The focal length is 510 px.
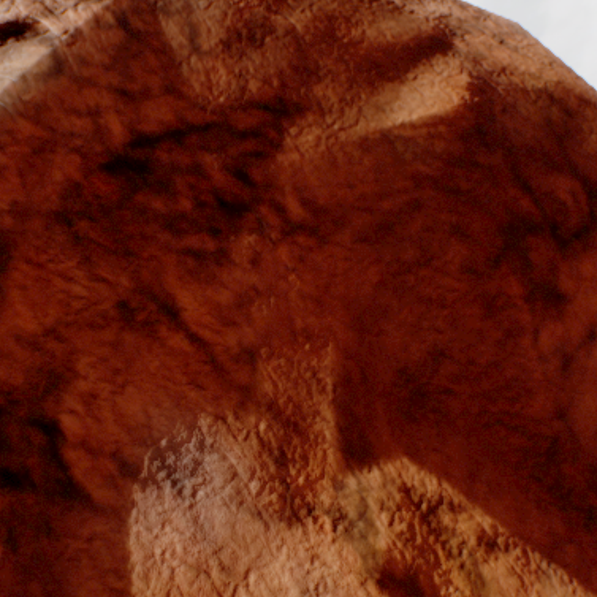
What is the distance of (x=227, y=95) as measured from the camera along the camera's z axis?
4.19 metres

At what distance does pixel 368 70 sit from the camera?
4.63m

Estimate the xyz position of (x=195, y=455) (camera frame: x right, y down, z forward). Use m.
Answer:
(-0.61, 0.93, 2.83)

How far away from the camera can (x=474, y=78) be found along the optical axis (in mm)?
4947

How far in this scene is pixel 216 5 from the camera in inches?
177

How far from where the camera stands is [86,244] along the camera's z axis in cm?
322

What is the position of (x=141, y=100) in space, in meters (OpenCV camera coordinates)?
(-1.19, -1.44, 3.90)

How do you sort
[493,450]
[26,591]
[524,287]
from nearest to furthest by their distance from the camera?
1. [26,591]
2. [493,450]
3. [524,287]

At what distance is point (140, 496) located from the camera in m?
2.58

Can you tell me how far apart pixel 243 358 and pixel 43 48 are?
2.62m

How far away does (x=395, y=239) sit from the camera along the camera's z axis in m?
4.09

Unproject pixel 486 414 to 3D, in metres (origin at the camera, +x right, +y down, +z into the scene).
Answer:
(1.38, 0.90, 3.95)

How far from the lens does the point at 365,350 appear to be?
377cm

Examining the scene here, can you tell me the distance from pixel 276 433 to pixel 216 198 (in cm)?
175

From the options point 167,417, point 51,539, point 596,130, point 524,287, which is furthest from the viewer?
point 596,130

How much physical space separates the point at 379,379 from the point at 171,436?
1.60 m

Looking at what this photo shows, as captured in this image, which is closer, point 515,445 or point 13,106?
point 13,106

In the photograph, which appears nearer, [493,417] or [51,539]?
[51,539]

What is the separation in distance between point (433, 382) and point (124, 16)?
367cm

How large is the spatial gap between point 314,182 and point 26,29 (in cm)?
238

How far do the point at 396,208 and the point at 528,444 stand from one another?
2.03 meters

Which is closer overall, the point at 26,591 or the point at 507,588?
the point at 26,591

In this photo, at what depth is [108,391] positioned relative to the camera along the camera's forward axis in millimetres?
2823
